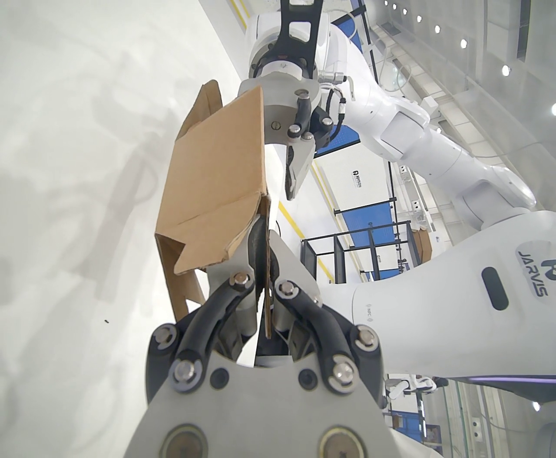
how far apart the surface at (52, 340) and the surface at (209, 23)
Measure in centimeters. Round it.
64 cm.
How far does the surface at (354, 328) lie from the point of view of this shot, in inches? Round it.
3 in.
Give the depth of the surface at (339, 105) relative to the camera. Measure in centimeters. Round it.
23 cm.
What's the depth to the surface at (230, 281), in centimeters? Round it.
9 cm.
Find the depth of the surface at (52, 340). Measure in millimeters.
151 mm.
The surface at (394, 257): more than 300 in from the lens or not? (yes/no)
No.
